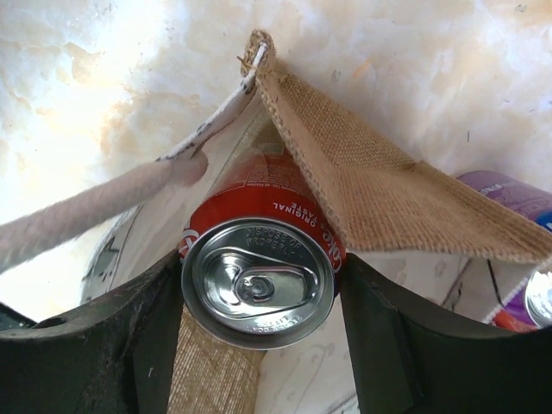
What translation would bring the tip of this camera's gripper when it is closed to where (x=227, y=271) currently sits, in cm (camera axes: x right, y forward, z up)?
(-1.3, -3.3, -0.1)

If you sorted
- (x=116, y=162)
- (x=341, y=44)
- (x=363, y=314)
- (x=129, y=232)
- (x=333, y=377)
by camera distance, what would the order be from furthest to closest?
1. (x=116, y=162)
2. (x=341, y=44)
3. (x=333, y=377)
4. (x=129, y=232)
5. (x=363, y=314)

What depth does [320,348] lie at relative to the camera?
21.7cm

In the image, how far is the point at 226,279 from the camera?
4.59 inches

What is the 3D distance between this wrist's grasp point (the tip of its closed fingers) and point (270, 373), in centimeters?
14.5

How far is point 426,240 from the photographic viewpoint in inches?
4.28

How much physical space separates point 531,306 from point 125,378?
175 millimetres

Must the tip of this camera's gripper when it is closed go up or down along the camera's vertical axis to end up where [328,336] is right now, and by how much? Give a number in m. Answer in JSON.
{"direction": "down", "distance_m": 0.062}

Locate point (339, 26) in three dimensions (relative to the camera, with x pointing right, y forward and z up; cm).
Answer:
(4.2, 22.3, 12.2)

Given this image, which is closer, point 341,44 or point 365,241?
point 365,241

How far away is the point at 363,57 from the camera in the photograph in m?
0.228

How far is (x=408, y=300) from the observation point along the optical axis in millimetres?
91

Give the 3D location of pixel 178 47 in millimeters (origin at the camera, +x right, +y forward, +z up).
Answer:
(-68, 234, 114)

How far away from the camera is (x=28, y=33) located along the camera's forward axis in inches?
9.34

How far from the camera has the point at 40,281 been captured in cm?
30.7

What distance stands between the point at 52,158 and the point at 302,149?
0.817 feet

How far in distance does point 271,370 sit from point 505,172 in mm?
229

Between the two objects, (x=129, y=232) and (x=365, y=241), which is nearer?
(x=365, y=241)

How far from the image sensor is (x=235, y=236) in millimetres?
111

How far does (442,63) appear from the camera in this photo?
0.742ft

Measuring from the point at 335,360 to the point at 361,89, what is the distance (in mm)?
178

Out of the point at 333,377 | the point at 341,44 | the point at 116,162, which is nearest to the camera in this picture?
the point at 333,377

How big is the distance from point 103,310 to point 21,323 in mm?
328

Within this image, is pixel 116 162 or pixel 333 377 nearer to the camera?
pixel 333 377

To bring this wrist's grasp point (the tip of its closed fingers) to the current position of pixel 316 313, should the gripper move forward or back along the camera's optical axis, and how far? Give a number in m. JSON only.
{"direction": "back", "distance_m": 0.029}

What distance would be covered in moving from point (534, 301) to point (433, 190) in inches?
2.71

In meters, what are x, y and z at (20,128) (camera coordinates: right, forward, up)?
(-0.199, 0.261, 0.064)
